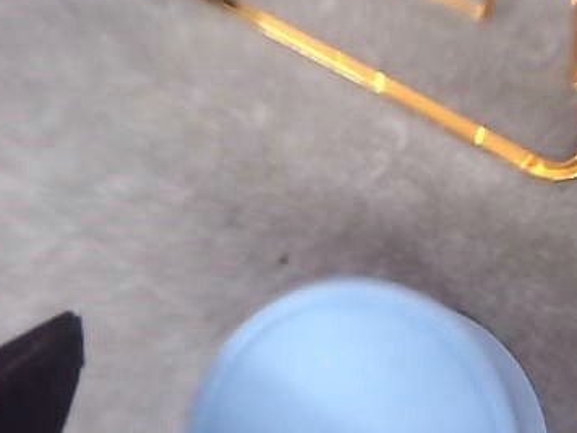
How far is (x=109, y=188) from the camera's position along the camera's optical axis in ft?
0.885

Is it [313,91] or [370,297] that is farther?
[313,91]

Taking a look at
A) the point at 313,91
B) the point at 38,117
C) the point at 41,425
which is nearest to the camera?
the point at 41,425

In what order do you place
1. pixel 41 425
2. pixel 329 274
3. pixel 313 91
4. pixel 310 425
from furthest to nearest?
pixel 313 91 → pixel 329 274 → pixel 310 425 → pixel 41 425

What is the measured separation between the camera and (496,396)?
11.9 cm

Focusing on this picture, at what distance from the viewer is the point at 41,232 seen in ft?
0.888

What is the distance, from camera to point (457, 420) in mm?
119

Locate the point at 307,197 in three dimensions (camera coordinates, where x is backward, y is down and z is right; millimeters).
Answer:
(-251, -7, 6)

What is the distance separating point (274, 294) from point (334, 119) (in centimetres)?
6.4

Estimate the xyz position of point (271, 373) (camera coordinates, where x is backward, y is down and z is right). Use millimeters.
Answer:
(-128, 27, -3)

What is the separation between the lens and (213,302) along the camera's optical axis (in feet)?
0.814

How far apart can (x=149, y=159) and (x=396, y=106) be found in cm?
9.1

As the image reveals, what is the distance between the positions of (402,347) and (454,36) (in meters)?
0.163

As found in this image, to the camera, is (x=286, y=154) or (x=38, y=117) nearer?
(x=286, y=154)

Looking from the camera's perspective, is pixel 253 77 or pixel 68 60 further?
pixel 68 60

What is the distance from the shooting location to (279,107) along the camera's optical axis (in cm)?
26.3

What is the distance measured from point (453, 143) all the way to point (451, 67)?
2.9 centimetres

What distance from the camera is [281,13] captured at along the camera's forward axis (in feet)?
0.899

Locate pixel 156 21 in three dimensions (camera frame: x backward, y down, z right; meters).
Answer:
(-0.286, -0.076, -0.051)

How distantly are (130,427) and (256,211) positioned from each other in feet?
0.257

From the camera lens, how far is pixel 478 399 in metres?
0.119

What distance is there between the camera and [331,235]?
0.804 ft

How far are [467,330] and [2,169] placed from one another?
212 millimetres
